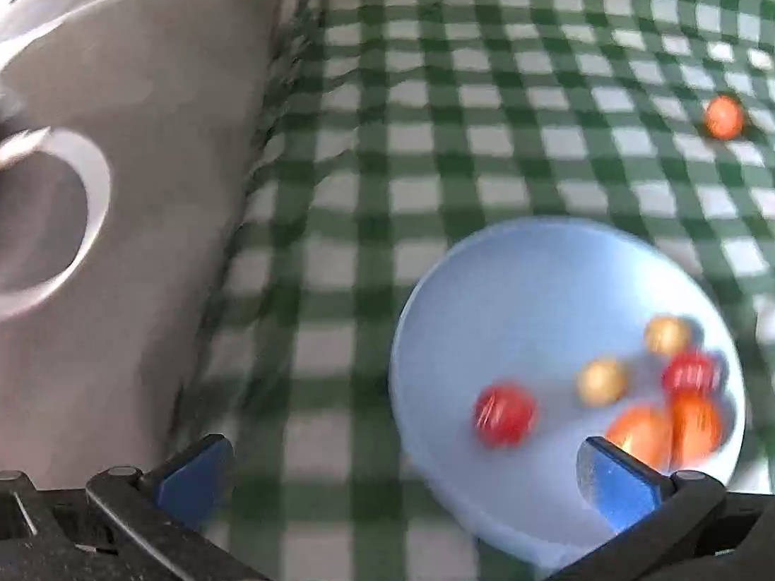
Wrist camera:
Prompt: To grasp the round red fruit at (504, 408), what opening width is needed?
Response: Approx. 2.9 cm.

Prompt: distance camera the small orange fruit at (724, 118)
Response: Approx. 37.5 cm.

